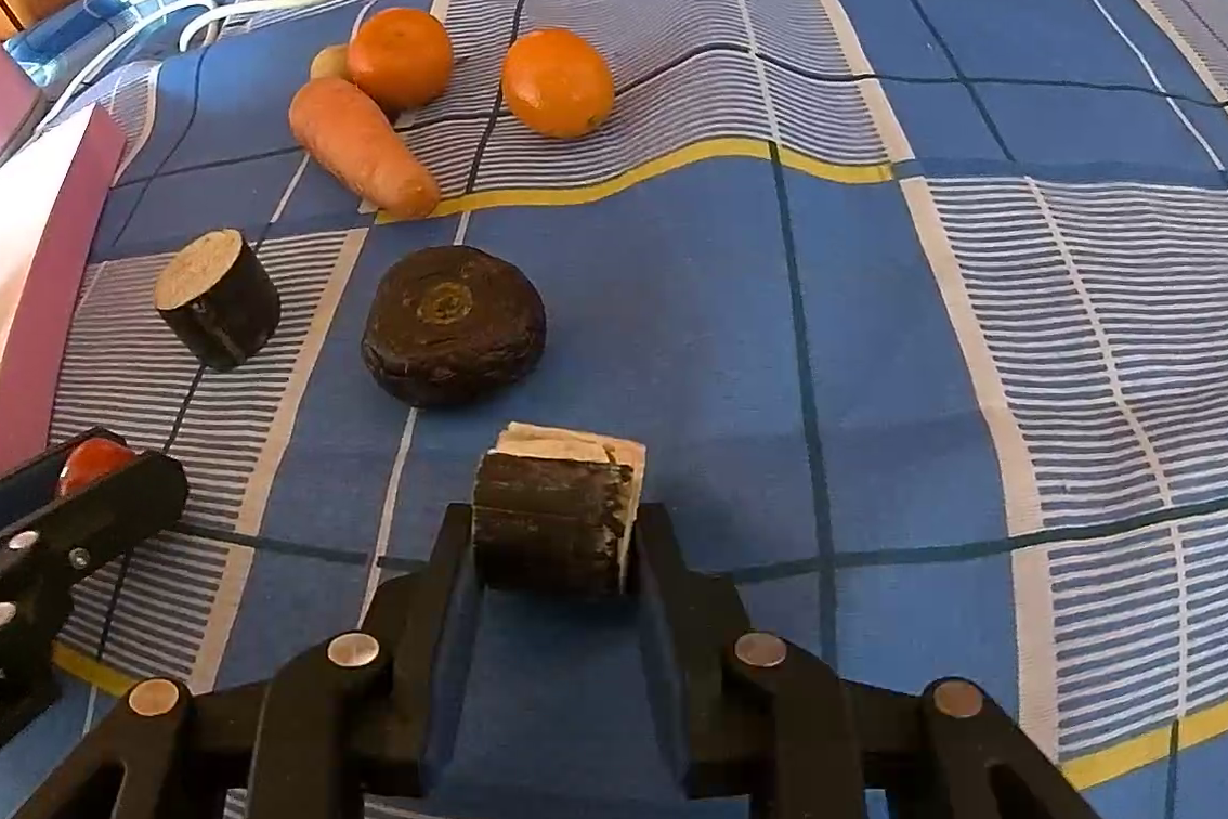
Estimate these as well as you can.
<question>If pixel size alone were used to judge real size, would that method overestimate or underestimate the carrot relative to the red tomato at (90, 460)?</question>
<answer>underestimate</answer>
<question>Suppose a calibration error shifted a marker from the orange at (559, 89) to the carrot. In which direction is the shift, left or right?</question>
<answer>left</answer>
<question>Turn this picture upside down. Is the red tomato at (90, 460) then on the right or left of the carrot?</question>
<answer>right</answer>
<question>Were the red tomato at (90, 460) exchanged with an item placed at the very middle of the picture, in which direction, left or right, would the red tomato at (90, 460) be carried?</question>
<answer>right</answer>
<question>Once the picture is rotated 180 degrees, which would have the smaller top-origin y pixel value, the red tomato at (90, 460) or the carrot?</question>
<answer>the red tomato</answer>
